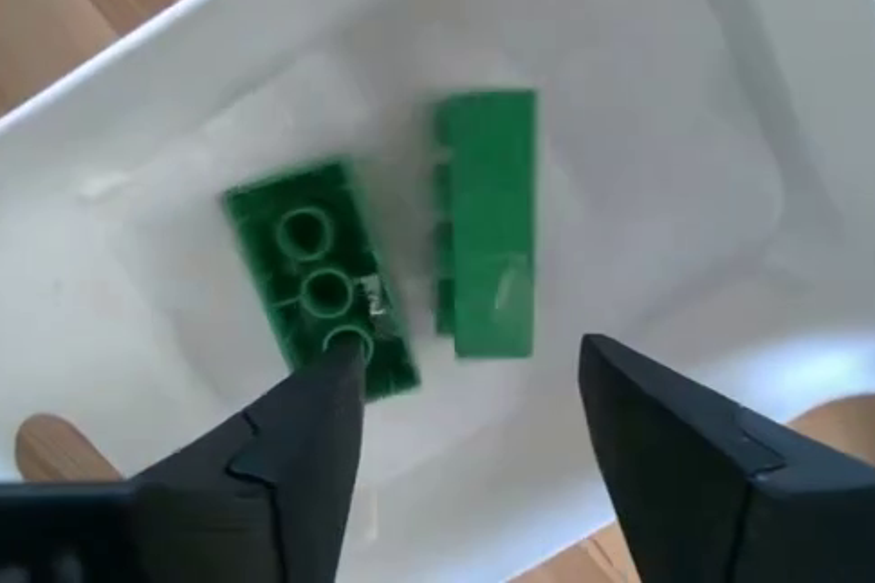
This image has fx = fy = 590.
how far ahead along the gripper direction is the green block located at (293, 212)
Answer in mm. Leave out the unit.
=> 47
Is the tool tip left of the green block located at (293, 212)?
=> no
